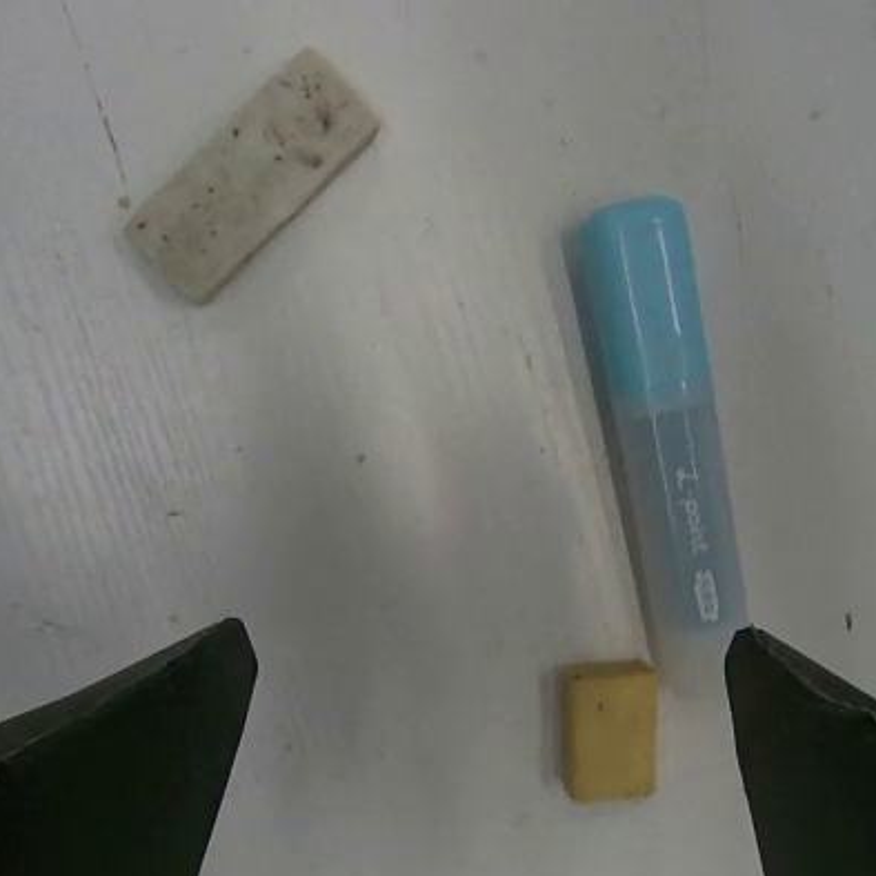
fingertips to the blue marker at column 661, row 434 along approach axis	62 millimeters
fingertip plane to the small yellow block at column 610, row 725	20 millimeters
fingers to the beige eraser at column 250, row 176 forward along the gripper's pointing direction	87 millimeters
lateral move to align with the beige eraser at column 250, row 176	left 50 millimeters
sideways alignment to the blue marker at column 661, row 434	right 37 millimeters
